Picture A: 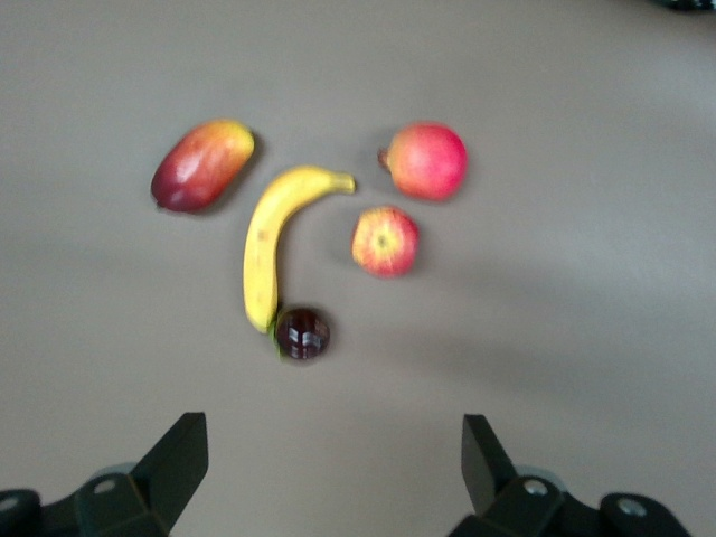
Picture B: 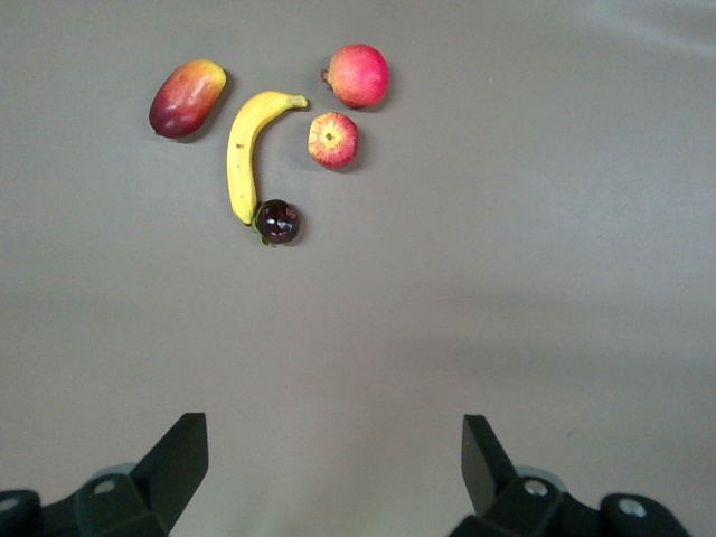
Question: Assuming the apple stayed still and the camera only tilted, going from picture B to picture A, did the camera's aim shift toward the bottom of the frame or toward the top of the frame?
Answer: toward the top of the frame

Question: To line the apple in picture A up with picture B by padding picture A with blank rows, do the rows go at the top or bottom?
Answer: bottom

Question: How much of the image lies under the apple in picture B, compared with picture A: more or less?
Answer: more

